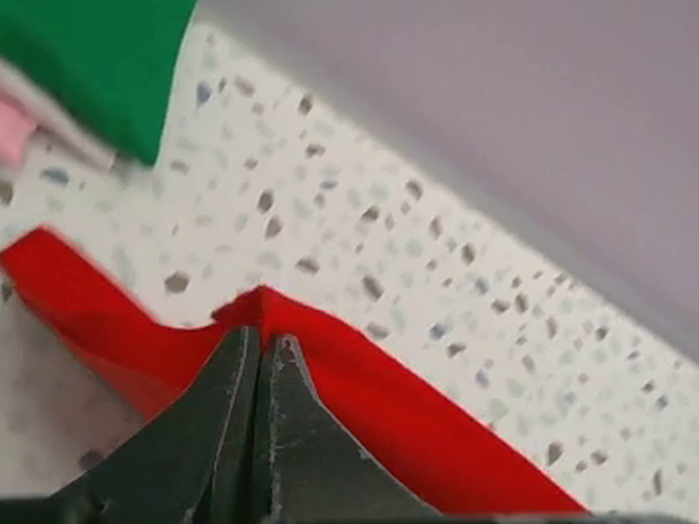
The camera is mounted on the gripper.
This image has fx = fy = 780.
So how far away from us is the spot at (383, 315) in this picture?

Looks like 25.2 in.

Quick one: depth of the spot at (153, 103)?

About 21.1 in from the camera.

distance camera the spot at (339, 297)

The camera is 24.4 in from the spot at (339, 297).

Along the viewing direction, how far away is the spot at (383, 477)?

Somewhere near 3.3 in.

At what distance from the camera does the spot at (189, 449) appear?

It's about 3.5 in away.

